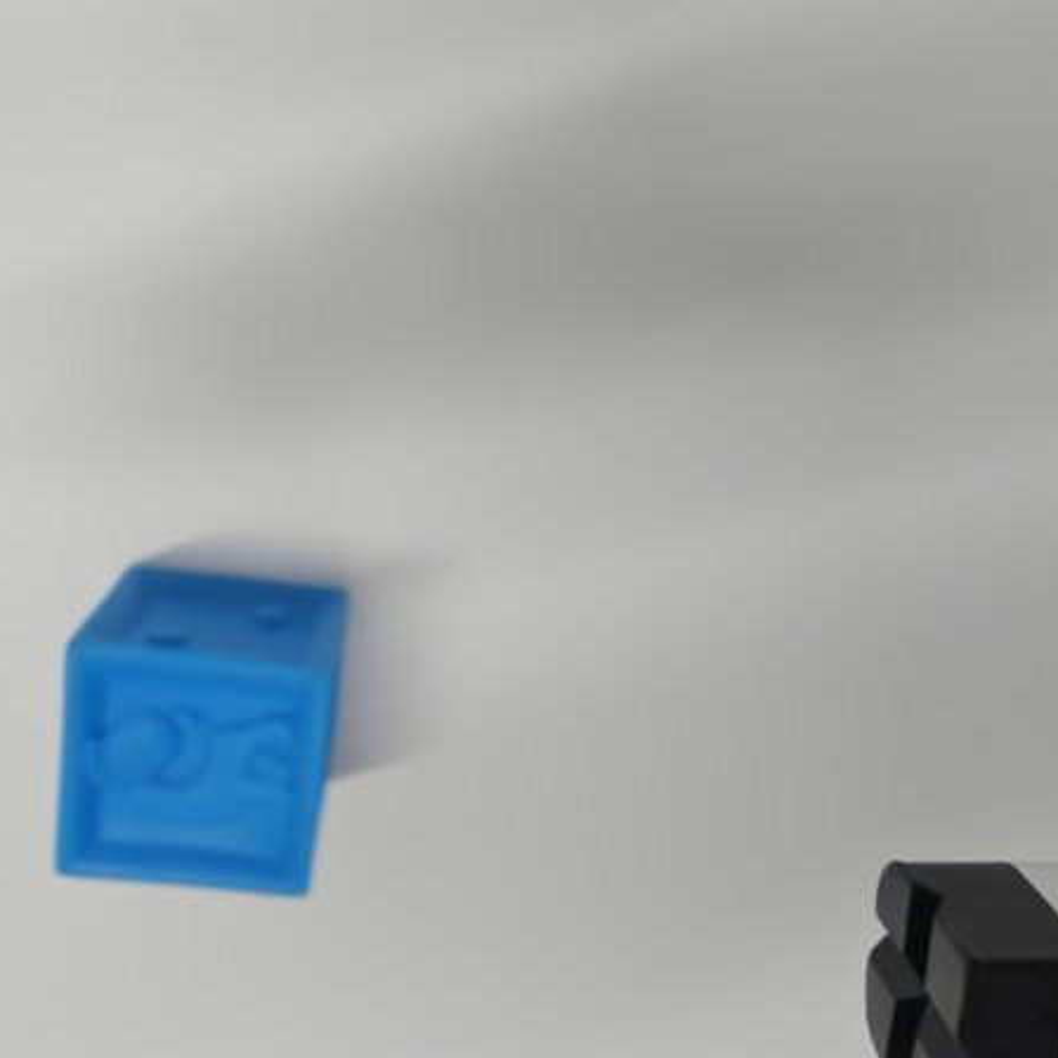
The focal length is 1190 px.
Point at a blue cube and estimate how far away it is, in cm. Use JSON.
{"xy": [199, 674], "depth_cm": 24.3}
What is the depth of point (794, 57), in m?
0.252
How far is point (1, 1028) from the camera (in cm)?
32.9
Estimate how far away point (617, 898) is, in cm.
31.4
